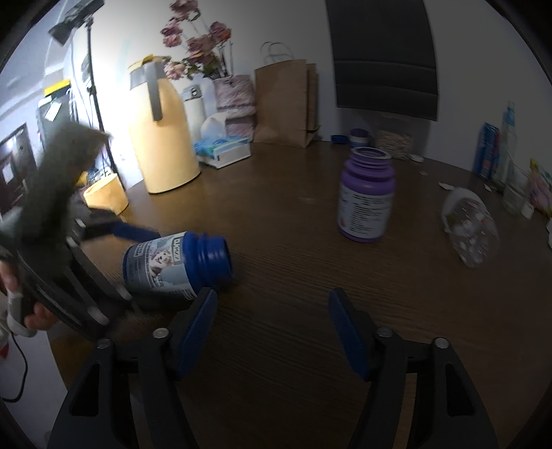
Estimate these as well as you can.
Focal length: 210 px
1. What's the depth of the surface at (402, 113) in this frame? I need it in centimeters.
35
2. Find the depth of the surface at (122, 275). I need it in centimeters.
23
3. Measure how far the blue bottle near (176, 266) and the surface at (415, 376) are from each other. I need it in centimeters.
21
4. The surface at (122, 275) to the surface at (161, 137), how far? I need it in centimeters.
28
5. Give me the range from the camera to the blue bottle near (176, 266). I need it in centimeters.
15
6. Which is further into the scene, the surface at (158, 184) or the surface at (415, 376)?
surface at (158, 184)
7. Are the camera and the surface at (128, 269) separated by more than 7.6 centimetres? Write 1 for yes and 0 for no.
1
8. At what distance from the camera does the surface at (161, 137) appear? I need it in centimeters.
35
